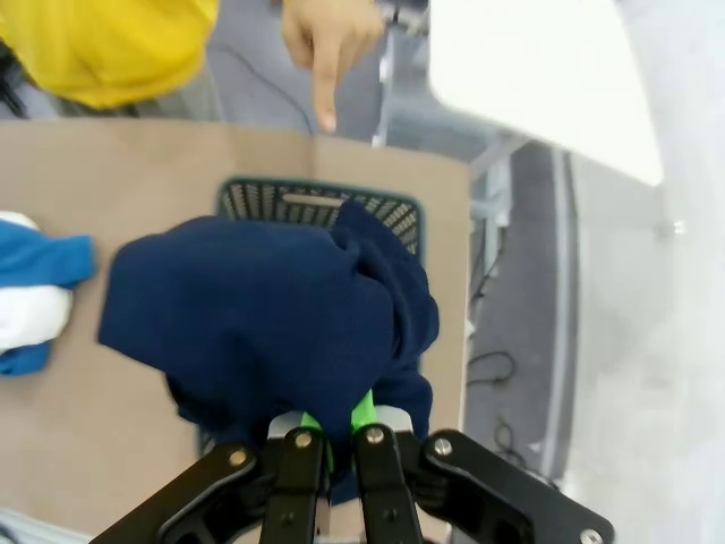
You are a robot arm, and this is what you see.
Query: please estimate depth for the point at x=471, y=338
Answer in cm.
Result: Around 152.4cm
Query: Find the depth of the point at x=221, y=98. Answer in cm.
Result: Around 142.4cm
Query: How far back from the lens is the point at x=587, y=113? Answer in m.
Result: Around 0.707m
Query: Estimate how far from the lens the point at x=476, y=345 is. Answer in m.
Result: Around 1.525m
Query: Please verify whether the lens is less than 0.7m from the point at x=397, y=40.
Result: No
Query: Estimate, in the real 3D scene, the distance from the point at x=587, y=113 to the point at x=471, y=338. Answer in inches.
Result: Around 38.9in
